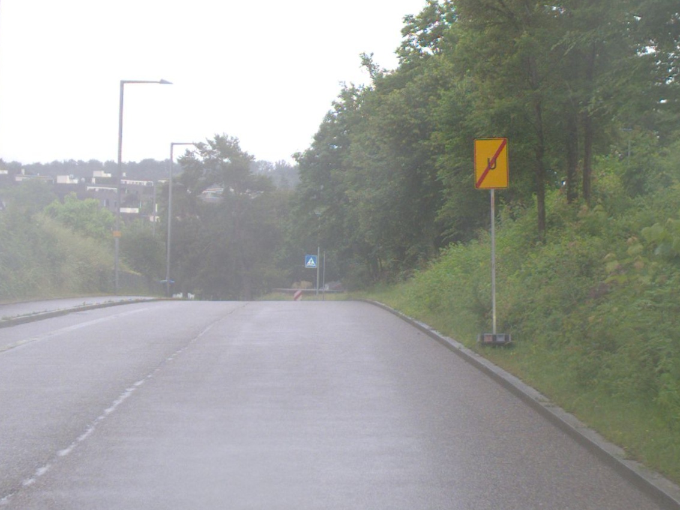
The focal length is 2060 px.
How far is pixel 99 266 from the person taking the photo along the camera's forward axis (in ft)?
223

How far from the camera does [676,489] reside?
11569 millimetres

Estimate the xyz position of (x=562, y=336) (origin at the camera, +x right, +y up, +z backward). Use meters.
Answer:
(2.49, -0.91, -23.09)

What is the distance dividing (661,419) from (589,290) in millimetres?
9299

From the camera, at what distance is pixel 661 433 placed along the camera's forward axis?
45.9 ft

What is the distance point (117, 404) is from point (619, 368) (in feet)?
14.1

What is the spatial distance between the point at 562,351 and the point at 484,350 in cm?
332

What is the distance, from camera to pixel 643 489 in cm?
1210

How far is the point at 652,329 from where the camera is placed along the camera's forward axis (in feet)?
58.3

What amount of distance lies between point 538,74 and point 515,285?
627 cm

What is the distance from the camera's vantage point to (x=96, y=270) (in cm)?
6621

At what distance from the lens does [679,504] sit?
447 inches

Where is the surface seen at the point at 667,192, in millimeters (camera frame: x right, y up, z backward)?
(5044, 950, -31737)

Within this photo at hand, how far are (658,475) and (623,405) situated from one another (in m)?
3.94

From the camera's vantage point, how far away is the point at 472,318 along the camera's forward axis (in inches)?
1277

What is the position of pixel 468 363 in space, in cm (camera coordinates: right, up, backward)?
(147, -124, -2354)

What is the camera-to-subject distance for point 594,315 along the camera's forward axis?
21.1m

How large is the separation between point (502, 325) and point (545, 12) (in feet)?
26.1
